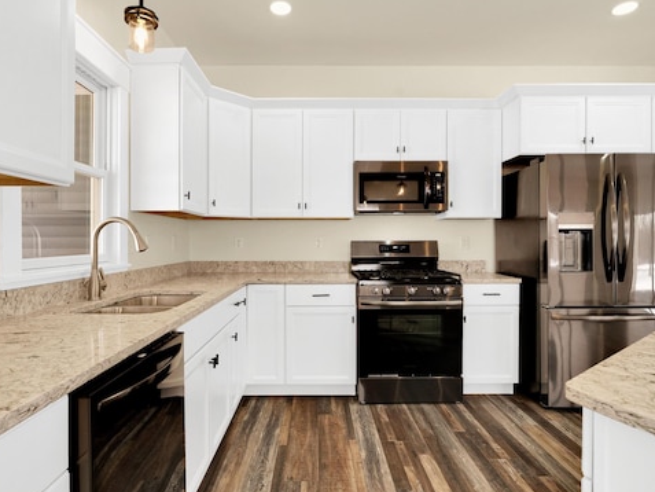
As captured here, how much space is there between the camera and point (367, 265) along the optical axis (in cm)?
357

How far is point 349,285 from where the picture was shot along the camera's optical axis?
298 centimetres

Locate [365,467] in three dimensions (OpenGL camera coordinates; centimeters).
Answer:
(20, -114, -208)

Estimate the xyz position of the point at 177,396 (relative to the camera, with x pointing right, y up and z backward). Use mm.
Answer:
(-535, -536, -1414)

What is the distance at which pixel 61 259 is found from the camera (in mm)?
1864

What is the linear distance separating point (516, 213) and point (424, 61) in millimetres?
1547

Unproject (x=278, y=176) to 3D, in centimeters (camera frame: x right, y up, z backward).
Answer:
(-41, 57, -327)

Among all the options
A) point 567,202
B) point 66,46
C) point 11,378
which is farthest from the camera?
point 567,202

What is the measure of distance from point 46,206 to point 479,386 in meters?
3.06

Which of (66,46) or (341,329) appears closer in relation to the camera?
(66,46)

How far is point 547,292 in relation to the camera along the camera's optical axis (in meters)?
2.86

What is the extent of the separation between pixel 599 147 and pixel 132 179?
3373mm

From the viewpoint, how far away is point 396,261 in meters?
3.62

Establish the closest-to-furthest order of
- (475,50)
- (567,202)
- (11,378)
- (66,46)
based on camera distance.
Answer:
(11,378) → (66,46) → (567,202) → (475,50)

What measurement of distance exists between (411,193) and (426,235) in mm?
555

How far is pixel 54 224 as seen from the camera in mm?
1921

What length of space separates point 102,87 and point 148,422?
6.32 ft

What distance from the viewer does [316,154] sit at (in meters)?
3.28

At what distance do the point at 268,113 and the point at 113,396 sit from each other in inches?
106

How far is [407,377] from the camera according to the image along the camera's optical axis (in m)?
2.93

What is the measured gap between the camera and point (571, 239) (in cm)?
287

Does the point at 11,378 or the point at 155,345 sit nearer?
the point at 11,378

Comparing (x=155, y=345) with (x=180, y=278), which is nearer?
(x=155, y=345)
